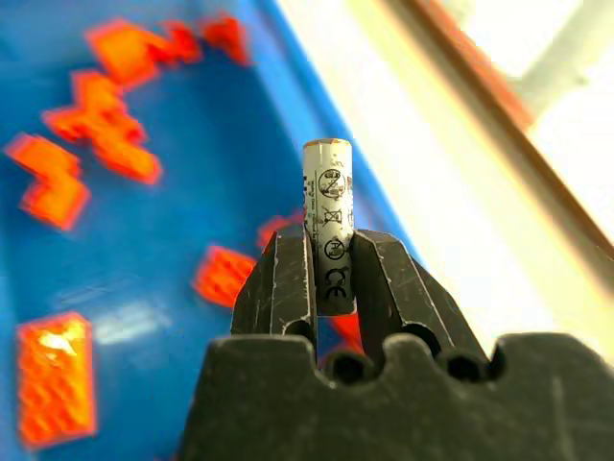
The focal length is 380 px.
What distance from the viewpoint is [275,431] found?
0.048 m

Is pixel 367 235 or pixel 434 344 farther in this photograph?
pixel 367 235

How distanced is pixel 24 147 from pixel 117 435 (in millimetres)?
179

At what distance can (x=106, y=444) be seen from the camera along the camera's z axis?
0.591 feet

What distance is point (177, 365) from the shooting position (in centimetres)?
19.9

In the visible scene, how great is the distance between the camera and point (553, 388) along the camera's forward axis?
5.4cm

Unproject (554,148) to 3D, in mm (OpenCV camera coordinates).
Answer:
(186, -60, 278)

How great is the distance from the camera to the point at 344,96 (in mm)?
293

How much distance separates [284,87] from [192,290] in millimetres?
142

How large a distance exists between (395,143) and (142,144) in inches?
7.01

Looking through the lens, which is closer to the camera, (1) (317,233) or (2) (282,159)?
(1) (317,233)

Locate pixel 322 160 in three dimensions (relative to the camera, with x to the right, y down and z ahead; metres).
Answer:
(0.005, -0.019, 0.103)

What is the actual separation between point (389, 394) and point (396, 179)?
231 millimetres

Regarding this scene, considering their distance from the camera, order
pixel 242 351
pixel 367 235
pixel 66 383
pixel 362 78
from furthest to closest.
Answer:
pixel 362 78 > pixel 66 383 > pixel 367 235 > pixel 242 351

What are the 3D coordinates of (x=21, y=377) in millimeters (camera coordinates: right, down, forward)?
(-138, 73, 184)

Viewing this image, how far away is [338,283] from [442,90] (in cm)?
26.3

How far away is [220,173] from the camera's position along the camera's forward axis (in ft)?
0.810

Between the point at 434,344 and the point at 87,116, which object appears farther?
the point at 87,116

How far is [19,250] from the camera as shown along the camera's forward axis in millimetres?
212

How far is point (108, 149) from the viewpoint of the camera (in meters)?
0.235

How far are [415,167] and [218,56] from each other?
17.1cm

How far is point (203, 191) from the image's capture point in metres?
0.240

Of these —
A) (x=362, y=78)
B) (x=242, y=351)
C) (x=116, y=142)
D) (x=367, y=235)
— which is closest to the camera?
(x=242, y=351)
